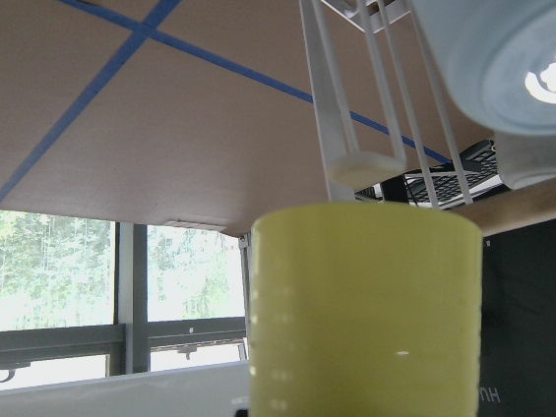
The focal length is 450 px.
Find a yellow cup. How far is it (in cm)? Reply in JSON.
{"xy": [366, 289], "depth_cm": 10.2}
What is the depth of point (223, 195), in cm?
60.5
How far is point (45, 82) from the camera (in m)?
0.332
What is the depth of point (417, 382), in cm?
10.0
